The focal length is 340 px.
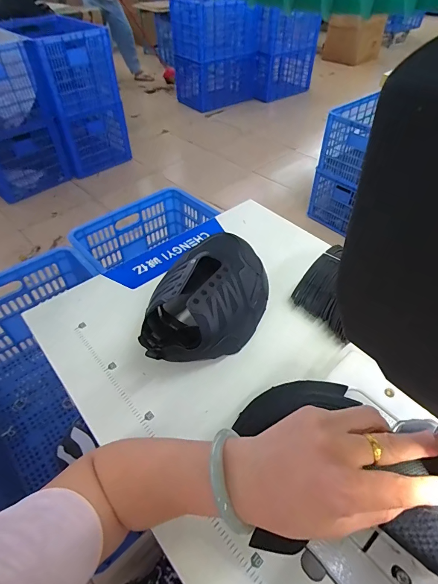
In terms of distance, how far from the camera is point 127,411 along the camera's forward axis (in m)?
0.453

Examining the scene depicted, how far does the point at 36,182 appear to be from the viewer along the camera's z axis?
2.196 m

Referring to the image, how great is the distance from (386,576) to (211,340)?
29.6 cm

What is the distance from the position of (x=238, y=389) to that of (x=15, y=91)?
2116mm

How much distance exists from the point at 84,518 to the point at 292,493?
7.02 inches

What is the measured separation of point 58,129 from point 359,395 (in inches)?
93.30

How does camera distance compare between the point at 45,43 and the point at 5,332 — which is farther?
the point at 45,43

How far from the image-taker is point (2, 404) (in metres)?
0.924

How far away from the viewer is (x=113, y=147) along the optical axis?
2456mm

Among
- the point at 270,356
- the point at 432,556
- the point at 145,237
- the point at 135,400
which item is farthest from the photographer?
the point at 145,237

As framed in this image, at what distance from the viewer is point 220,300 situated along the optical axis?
480 mm

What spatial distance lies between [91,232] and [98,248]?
6.0 cm

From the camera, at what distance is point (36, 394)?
3.129ft

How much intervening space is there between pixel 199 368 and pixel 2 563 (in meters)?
0.304

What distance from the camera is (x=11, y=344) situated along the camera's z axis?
999 mm

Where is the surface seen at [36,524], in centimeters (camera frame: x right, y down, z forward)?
(-13.4, 17.0, 24.9)

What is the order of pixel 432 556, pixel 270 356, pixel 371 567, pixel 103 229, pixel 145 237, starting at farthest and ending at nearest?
pixel 145 237
pixel 103 229
pixel 270 356
pixel 371 567
pixel 432 556

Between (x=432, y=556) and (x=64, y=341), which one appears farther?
(x=64, y=341)

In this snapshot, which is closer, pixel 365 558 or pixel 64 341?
pixel 365 558

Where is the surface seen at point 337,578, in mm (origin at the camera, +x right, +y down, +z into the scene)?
(115, 279, 331)

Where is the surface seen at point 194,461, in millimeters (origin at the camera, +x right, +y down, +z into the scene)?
(-20, 135, 272)

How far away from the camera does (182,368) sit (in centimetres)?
48.9

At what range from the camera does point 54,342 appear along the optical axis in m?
0.520
